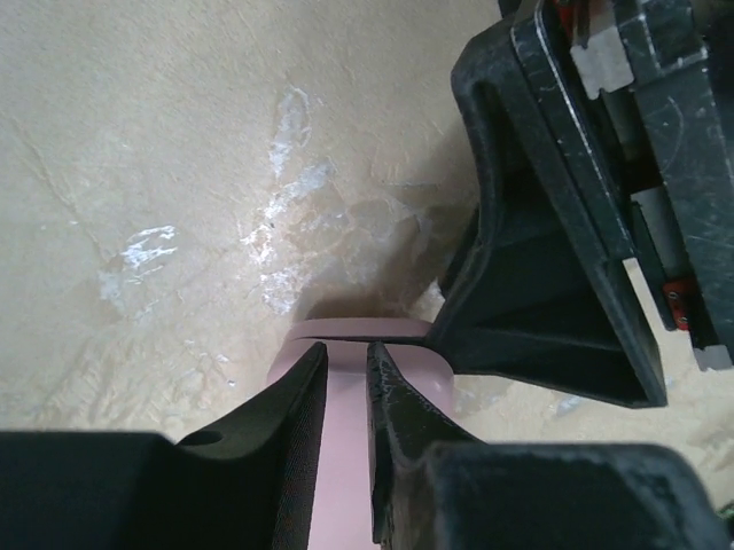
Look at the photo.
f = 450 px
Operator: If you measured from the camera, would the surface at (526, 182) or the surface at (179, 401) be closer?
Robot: the surface at (526, 182)
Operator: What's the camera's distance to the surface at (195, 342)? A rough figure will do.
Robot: 197 mm
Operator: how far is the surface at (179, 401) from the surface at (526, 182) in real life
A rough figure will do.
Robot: 186 mm
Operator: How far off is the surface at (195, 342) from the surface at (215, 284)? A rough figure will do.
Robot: 30 mm
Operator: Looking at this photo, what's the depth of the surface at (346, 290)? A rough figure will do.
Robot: 193 mm
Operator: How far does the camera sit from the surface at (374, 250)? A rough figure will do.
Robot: 187 mm
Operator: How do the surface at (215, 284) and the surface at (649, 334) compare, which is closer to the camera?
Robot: the surface at (649, 334)
